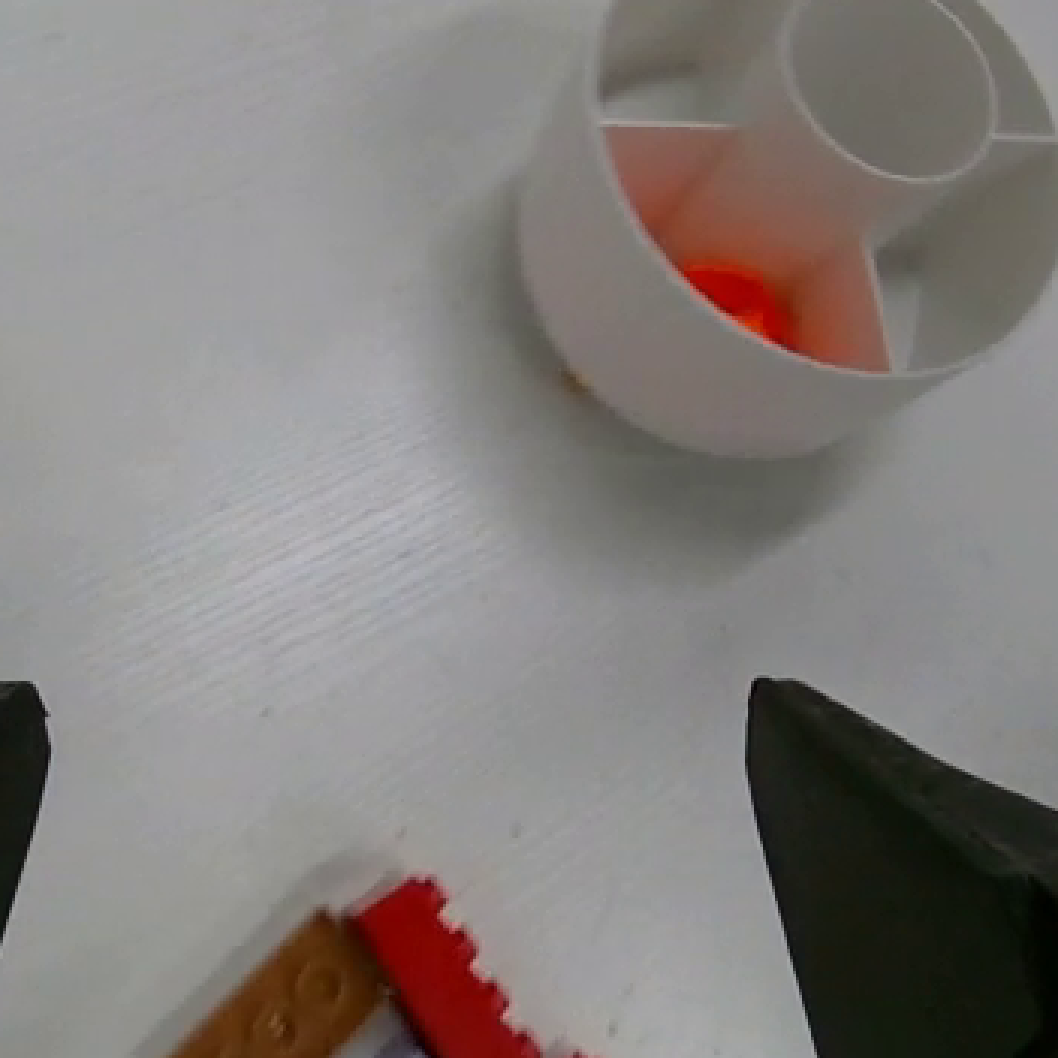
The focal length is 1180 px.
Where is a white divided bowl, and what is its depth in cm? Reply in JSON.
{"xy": [797, 107], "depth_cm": 29.5}
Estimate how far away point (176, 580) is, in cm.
35.0
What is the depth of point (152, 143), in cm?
38.3
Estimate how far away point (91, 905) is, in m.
0.323
